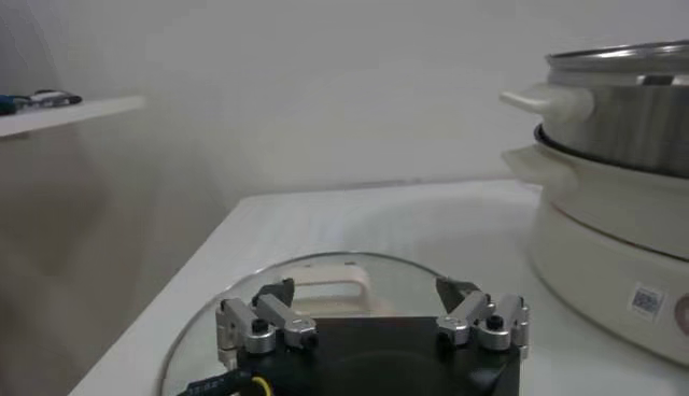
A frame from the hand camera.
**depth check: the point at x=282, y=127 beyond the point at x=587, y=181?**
Yep

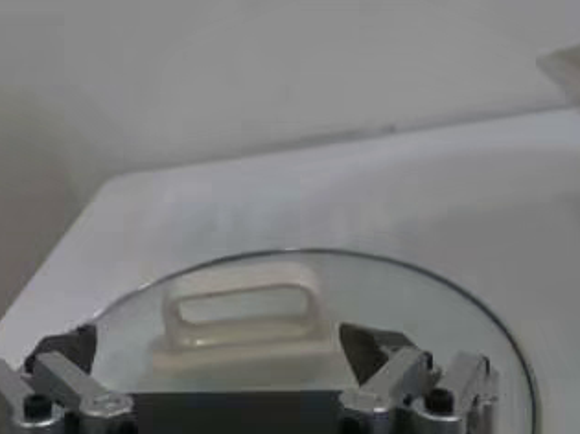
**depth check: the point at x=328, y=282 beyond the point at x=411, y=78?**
Nope

